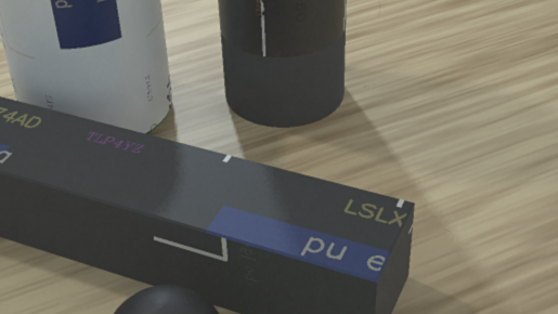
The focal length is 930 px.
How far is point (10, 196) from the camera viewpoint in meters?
0.370

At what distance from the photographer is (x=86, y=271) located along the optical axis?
37.5cm

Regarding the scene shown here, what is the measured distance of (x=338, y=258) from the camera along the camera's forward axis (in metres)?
0.321

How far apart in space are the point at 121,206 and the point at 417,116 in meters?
0.168

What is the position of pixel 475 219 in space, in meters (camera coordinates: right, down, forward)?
(0.083, 0.026, 0.393)

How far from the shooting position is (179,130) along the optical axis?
0.447 meters

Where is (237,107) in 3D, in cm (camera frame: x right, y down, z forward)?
(-2.0, -2.4, 45.2)

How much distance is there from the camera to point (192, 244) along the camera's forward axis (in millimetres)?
341

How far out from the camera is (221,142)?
43.8cm

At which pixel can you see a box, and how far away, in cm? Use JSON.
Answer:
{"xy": [167, 213], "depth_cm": 34.1}

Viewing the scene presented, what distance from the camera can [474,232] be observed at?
38.7 centimetres

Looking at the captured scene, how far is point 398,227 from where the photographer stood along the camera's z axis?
33.2 centimetres
